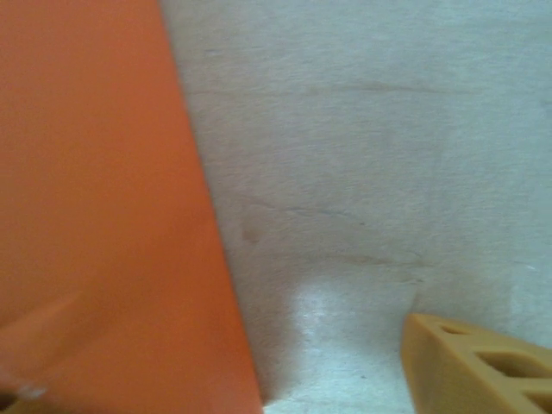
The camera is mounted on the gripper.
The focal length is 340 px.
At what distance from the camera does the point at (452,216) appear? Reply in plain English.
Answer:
Maybe 0.083 m.
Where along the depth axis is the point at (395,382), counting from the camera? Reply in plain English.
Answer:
I'd say 0.096 m.
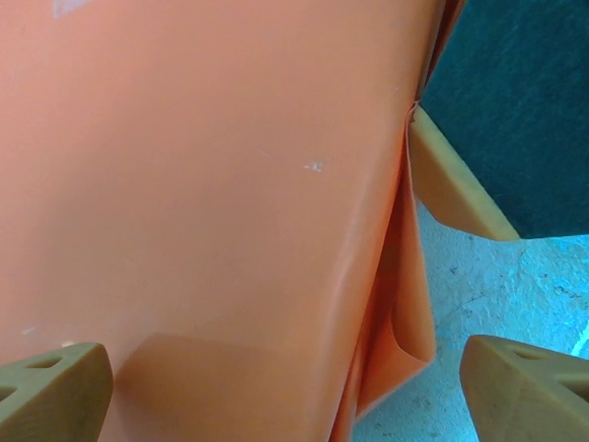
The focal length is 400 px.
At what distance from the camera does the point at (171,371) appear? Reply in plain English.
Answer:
Maybe 0.103 m.
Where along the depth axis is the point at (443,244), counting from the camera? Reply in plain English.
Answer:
I'd say 0.149 m.
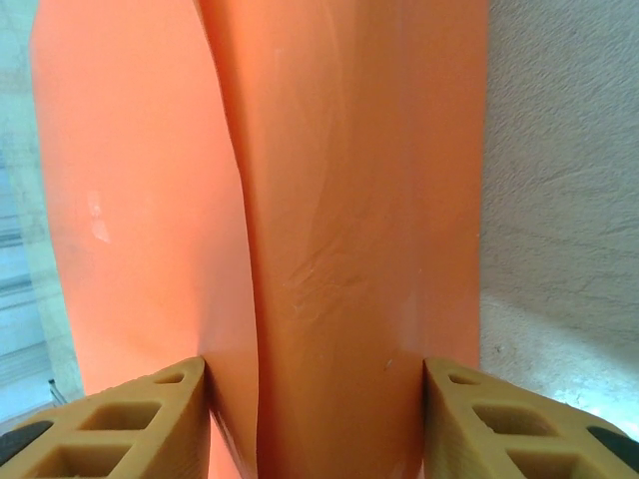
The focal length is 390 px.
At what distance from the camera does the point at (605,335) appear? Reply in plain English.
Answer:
Maybe 0.094 m.
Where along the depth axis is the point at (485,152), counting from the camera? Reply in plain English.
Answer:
I'd say 0.104 m.
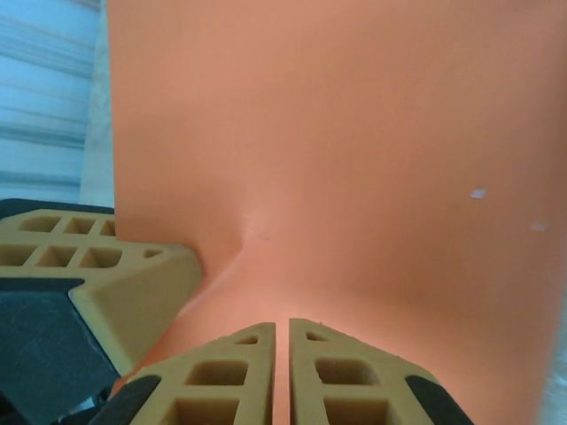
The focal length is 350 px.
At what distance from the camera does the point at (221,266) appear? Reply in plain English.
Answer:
Maybe 0.126 m.
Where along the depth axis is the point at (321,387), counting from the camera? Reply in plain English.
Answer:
I'd say 0.060 m.
